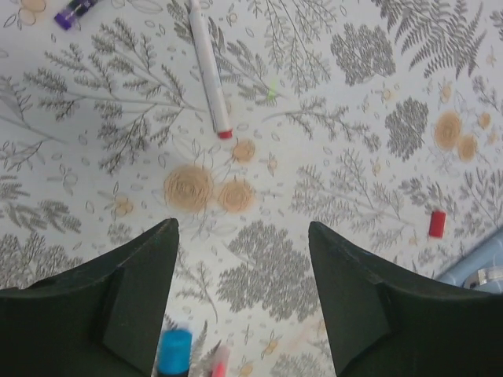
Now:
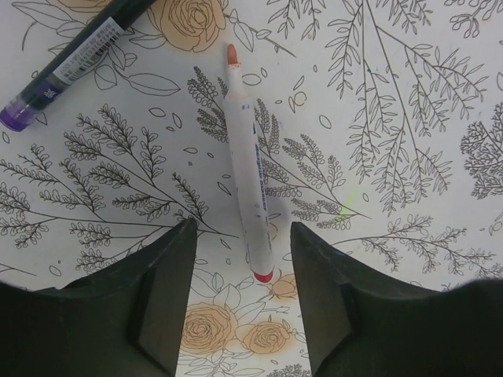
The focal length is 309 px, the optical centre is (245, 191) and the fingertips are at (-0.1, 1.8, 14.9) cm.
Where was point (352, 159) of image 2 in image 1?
[269, 57]
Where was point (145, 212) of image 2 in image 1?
[144, 93]
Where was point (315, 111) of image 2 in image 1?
[243, 26]
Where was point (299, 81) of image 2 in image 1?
[231, 6]
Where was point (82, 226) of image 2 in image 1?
[102, 103]
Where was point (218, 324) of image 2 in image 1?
[200, 185]
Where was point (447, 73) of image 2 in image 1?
[313, 5]
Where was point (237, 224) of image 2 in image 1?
[205, 102]
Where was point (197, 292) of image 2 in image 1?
[183, 157]
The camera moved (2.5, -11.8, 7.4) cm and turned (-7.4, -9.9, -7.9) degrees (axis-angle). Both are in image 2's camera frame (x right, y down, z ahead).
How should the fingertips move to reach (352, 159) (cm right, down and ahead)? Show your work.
Match in image 1: (269, 57)
Lens distortion: small
With the camera's turn undone = (269, 57) rotated by (7.4, 9.9, 7.9) degrees = (351, 10)
Disparity in y = 10 - 159 = -149 px
Pixels from centre = 10 - 191 = -181 px
Depth = (focal length * move down - pixels from centre * move ahead) / disparity = (309 * (-11.8) - (-181) * 7.4) / (-149) = (-3646.2 - (-1339.4)) / (-149) = -2306.8 / (-149) = 15.5 cm
Right of the camera = (x - centre x) * depth / focal length = (352 - 245) * 15.5 / 309 = 5.4 cm
Down from the camera = (y - centre y) * depth / focal length = (159 - 191) * 15.5 / 309 = -1.6 cm
Offset = (right, down, depth) - fingertips = (5.4, -1.6, 15.5) - (-0.1, 1.8, 14.9) = (5.5, -3.4, 0.6) cm
Is that point where the fingertips would close? no
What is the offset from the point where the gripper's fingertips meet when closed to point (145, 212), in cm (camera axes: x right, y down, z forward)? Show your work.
Match in image 1: (144, 93)
Lens distortion: small
With the camera's turn undone = (144, 93) rotated by (7.4, 9.9, 7.9) degrees = (214, 42)
Disparity in y = 42 - 212 = -170 px
Pixels from centre = 42 - 191 = -149 px
Depth = (focal length * move down - pixels from centre * move ahead) / disparity = (309 * (-11.8) - (-149) * 7.4) / (-170) = (-3646.2 - (-1102.6)) / (-170) = -2543.6 / (-170) = 15.0 cm
Right of the camera = (x - centre x) * depth / focal length = (145 - 245) * 15.0 / 309 = -4.9 cm
Down from the camera = (y - centre y) * depth / focal length = (212 - 191) * 15.0 / 309 = 1.0 cm
Offset = (right, down, depth) - fingertips = (-4.9, 1.0, 15.0) - (-0.1, 1.8, 14.9) = (-4.8, -0.8, 0.1) cm
Is that point where the fingertips would close? maybe
